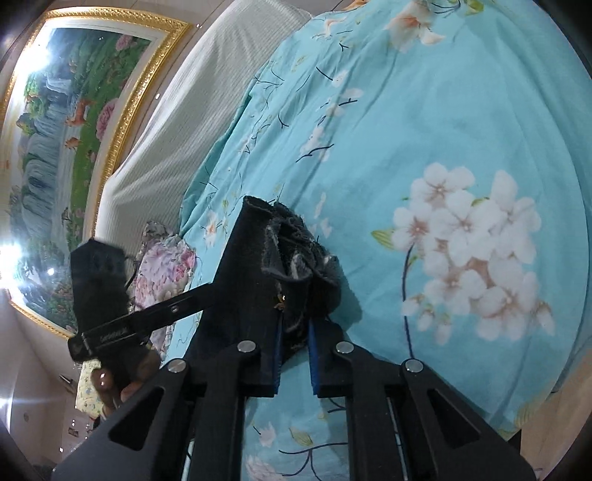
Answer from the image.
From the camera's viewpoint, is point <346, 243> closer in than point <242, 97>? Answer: Yes.
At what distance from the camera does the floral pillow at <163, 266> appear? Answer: 61.6 centimetres.
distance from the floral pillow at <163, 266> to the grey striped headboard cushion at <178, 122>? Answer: 44.6 centimetres.
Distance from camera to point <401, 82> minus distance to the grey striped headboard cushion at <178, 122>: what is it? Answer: -44.5 centimetres.
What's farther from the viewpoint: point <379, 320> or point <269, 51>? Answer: Point <269, 51>.
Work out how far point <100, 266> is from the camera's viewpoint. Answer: 14.4 centimetres.
